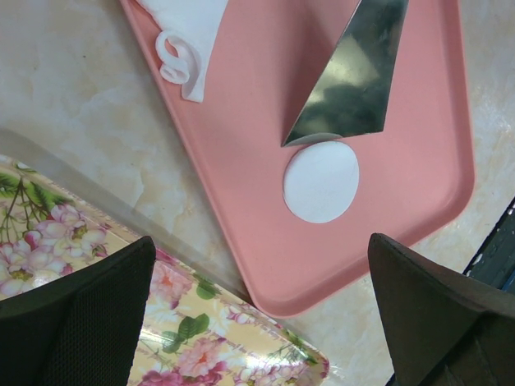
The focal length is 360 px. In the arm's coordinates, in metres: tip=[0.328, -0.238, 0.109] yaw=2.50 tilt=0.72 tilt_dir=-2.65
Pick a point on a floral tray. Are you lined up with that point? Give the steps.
Floral tray: pixel (5, 233)
Where the gripper would land if lowered vertically: (215, 197)
Gap right in the picture ≈ -0.118 m
Gap up in the picture ≈ -0.011 m
Picture right, in the arm's axes = (cos(yaw), sin(yaw)) = (cos(2.50), sin(2.50)) = (-0.801, 0.598)
Picture up, in the arm's axes = (-sin(yaw), cos(yaw)) = (-0.598, -0.801)
Move = gap right × picture right + gap up × picture up = -0.118 × (-0.801, 0.598) + (-0.011) × (-0.598, -0.801) = (0.101, -0.062) m
Target = tip + move = (0.328, -0.238) + (0.101, -0.062) = (0.429, -0.300) m
Length of the move = √(0.101² + (-0.062)²) = 0.119 m
Lined up (within 0.02 m)? 0.119 ≥ 0.02, so no
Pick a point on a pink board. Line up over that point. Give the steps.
Pink board: pixel (300, 258)
Where the gripper would land if lowered vertically: (215, 197)
Gap right in the picture ≈ 0.067 m
Gap up in the picture ≈ -0.055 m
Picture right, in the arm's axes = (cos(yaw), sin(yaw)) = (cos(2.50), sin(2.50)) = (-0.801, 0.598)
Picture up, in the arm's axes = (-sin(yaw), cos(yaw)) = (-0.598, -0.801)
Move = gap right × picture right + gap up × picture up = 0.067 × (-0.801, 0.598) + (-0.055) × (-0.598, -0.801) = (-0.021, 0.084) m
Target = tip + move = (0.328, -0.238) + (-0.021, 0.084) = (0.307, -0.154) m
Length of the move = √((-0.021)² + 0.084²) = 0.087 m
Lined up before the move (within 0.02 m)? 0.087 ≥ 0.02, so no
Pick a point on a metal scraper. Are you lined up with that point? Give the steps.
Metal scraper: pixel (343, 111)
Where the gripper would land if lowered vertically: (215, 197)
Gap right in the picture ≈ 0.087 m
Gap up in the picture ≈ 0.055 m
Picture right, in the arm's axes = (cos(yaw), sin(yaw)) = (cos(2.50), sin(2.50)) = (-0.801, 0.598)
Picture up, in the arm's axes = (-sin(yaw), cos(yaw)) = (-0.598, -0.801)
Move = gap right × picture right + gap up × picture up = 0.087 × (-0.801, 0.598) + 0.055 × (-0.598, -0.801) = (-0.103, 0.008) m
Target = tip + move = (0.328, -0.238) + (-0.103, 0.008) = (0.225, -0.230) m
Length of the move = √((-0.103)² + 0.008²) = 0.103 m
Lined up (within 0.02 m)? 0.103 ≥ 0.02, so no
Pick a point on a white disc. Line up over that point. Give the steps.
White disc: pixel (322, 174)
Where the gripper would land if lowered vertically: (215, 197)
Gap right in the picture ≈ 0.081 m
Gap up in the picture ≈ 0.010 m
Picture right, in the arm's axes = (cos(yaw), sin(yaw)) = (cos(2.50), sin(2.50)) = (-0.801, 0.598)
Picture up, in the arm's axes = (-sin(yaw), cos(yaw)) = (-0.598, -0.801)
Move = gap right × picture right + gap up × picture up = 0.081 × (-0.801, 0.598) + 0.010 × (-0.598, -0.801) = (-0.071, 0.040) m
Target = tip + move = (0.328, -0.238) + (-0.071, 0.040) = (0.257, -0.198) m
Length of the move = √((-0.071)² + 0.040²) = 0.081 m
Lined up before the move (within 0.02 m)? 0.081 ≥ 0.02, so no
